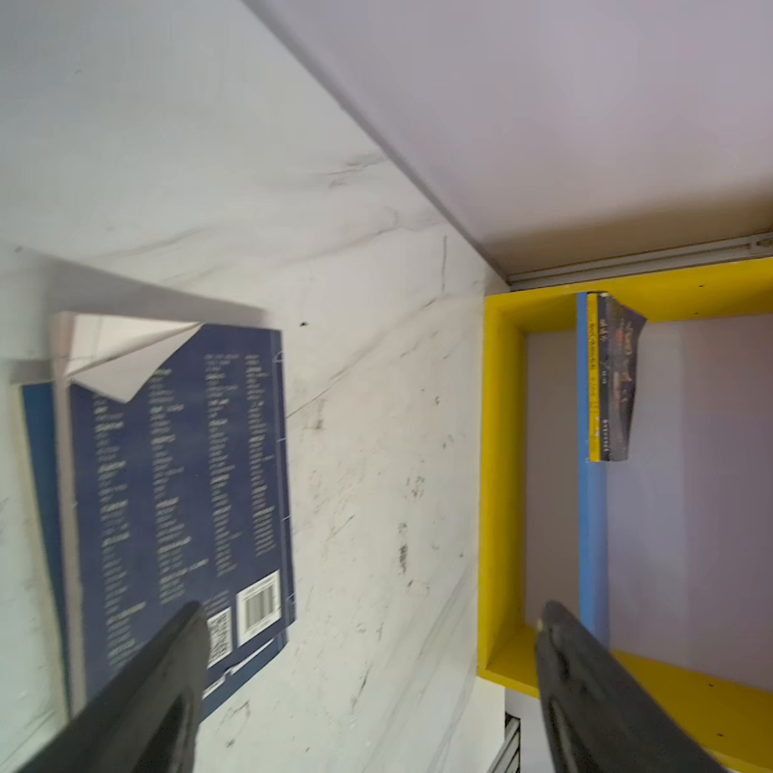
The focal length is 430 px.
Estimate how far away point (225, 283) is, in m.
0.276
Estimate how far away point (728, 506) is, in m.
0.633
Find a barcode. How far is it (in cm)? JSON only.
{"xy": [223, 642], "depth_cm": 24.7}
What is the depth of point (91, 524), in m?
0.190
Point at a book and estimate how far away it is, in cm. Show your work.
Location: (167, 395)
Opposite edges: (58, 518), (289, 506)
Span in the image = sqrt((289 - 58)^2 + (518 - 506)^2) = 231 px
True span: about 13.1 cm
Distance = focal length * true span / span in the image = 430 * 13.1 / 231 = 24.4 cm
